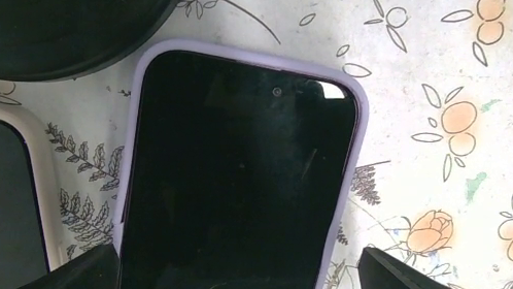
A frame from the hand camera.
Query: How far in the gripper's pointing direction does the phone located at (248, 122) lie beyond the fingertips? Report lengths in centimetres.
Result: 2.7cm
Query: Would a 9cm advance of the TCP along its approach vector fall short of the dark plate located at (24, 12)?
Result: no
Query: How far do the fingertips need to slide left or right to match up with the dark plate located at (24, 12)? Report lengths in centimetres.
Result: left by 6.1cm
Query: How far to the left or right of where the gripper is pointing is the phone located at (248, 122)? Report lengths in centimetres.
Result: right by 0.3cm
